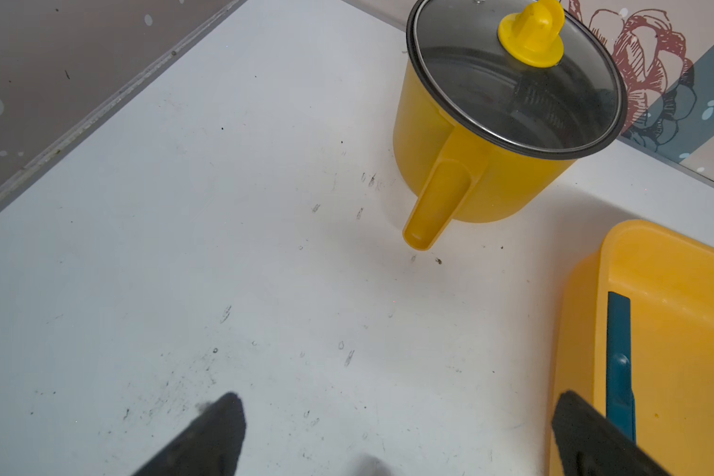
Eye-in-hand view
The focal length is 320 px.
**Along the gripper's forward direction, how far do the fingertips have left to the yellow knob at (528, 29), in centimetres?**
I'd say 17.8 centimetres.

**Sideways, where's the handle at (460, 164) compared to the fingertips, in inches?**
About 1.5 inches right, I think.

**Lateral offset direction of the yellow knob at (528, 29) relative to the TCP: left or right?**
Right!

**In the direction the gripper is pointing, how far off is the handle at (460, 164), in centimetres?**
12.7 centimetres or so.

